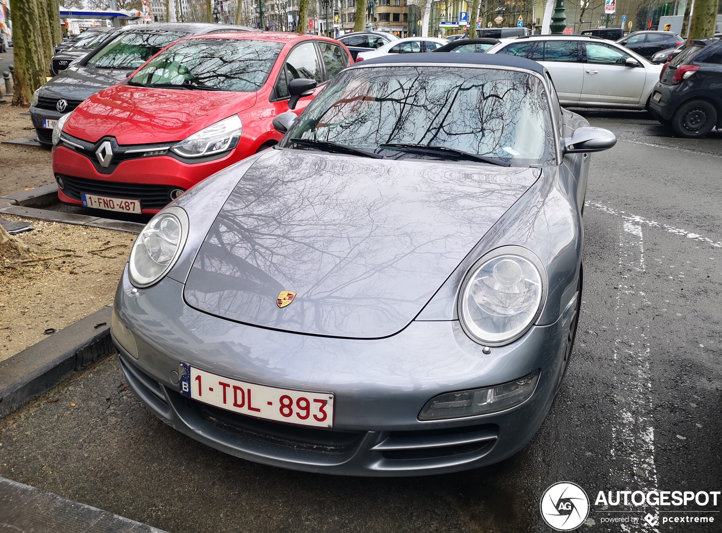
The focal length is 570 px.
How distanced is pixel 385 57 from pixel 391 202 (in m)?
1.62

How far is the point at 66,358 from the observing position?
8.59ft

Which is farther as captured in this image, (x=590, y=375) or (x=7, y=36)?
(x=7, y=36)

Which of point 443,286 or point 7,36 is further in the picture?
point 7,36

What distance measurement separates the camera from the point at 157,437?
7.37 ft

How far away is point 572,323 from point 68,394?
218 cm

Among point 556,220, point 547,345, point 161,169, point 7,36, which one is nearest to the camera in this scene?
point 547,345

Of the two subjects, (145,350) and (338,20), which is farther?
(338,20)

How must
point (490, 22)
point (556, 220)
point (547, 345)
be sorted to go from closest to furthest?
point (547, 345) → point (556, 220) → point (490, 22)

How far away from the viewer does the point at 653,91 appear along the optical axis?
33.8ft

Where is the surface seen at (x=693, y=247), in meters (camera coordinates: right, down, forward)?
(2.60, -0.15, 4.48)

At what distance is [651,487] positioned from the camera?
2037 mm

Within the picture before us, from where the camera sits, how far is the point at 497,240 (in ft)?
6.75

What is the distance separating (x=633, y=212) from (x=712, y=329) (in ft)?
8.21

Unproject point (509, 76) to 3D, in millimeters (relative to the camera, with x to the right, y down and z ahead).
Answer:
(818, -1043, 3146)

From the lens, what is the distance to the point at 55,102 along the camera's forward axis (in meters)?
6.89

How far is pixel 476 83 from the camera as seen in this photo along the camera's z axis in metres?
3.10

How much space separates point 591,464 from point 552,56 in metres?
10.9

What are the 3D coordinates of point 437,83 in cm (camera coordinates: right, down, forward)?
(42, -100, 313)

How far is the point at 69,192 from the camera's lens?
15.0ft

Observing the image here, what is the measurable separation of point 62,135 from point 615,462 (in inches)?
179

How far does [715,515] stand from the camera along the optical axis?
191 centimetres

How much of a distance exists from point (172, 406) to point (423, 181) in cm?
138
